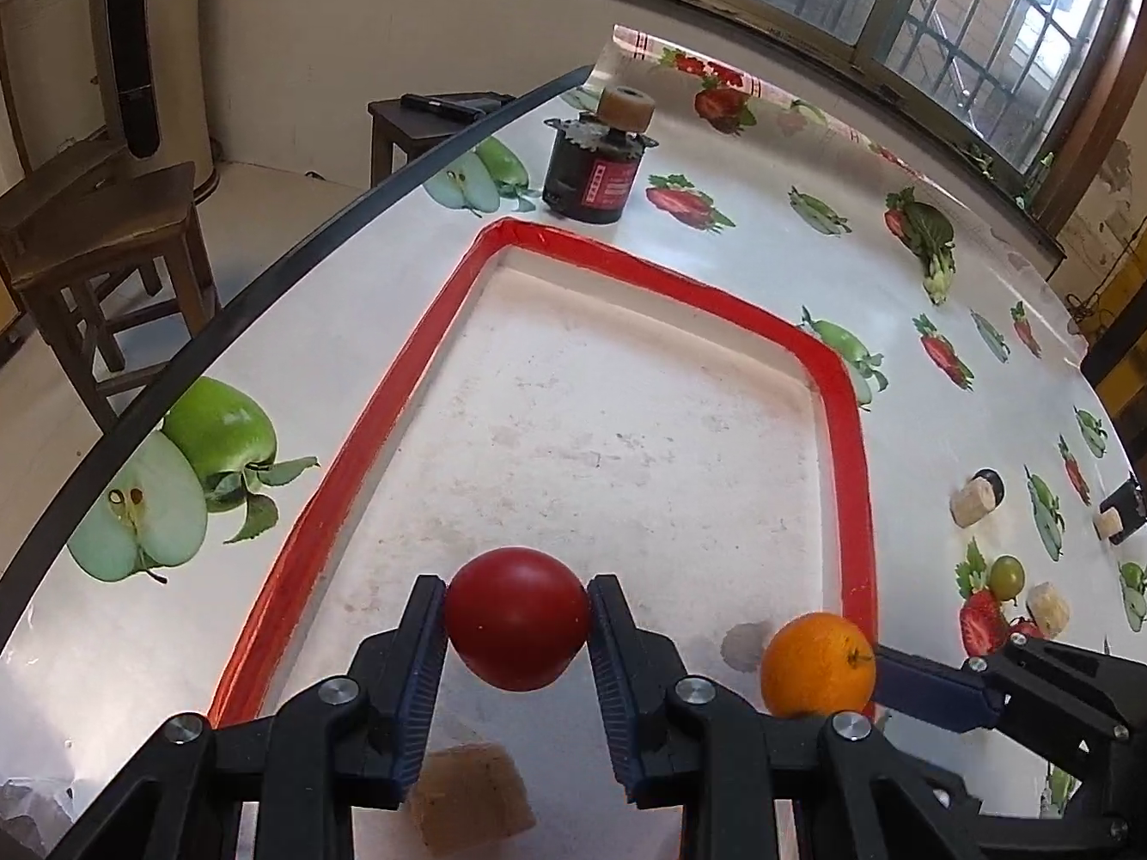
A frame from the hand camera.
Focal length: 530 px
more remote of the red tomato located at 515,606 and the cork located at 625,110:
cork
